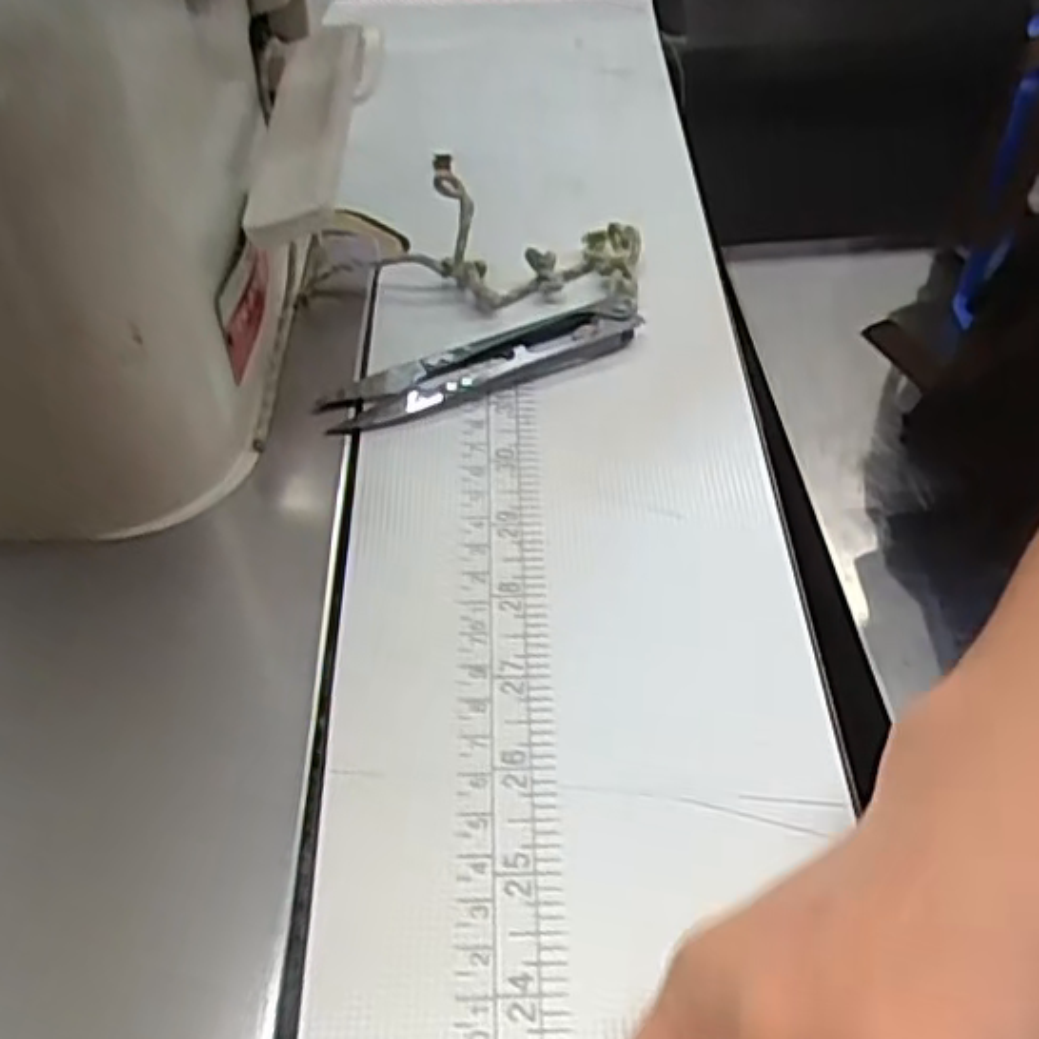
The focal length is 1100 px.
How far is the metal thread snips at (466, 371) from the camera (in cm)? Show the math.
Edges: (323, 411), (636, 309)
True size ~ 10.3 cm
Apparent size = sqrt((636 - 323)**2 + (411 - 309)**2) = 329 px
Distance from the camera = focal length * true size / apparent size = 1100 * 10.3 / 329 = 34.4 cm
